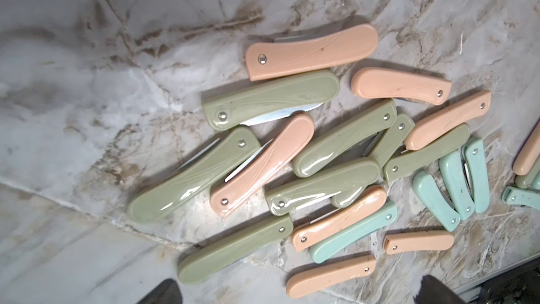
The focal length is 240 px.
[request] In image terms, is the sage green knife seen at (328, 146) left of the end effector? Format: JSON
[reply] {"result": false}
[request] How far past the fingertips, in the pointing direction, is the sage green knife seen at (328, 146)? Use cm. Format: JSON
[reply] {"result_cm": 11.1}
